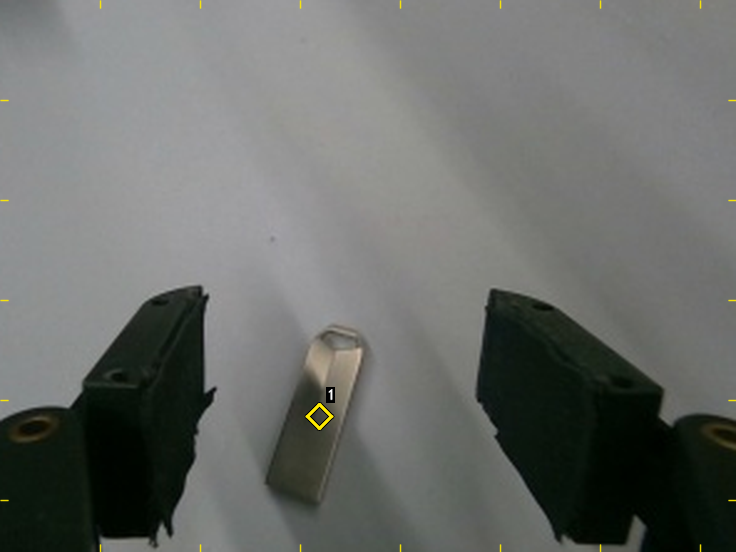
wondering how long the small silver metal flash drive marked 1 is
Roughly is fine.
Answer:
around 39 millimeters
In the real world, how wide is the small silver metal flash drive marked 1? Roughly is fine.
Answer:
13 millimeters wide.
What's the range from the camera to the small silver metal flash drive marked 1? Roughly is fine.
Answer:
118 millimeters from the camera.
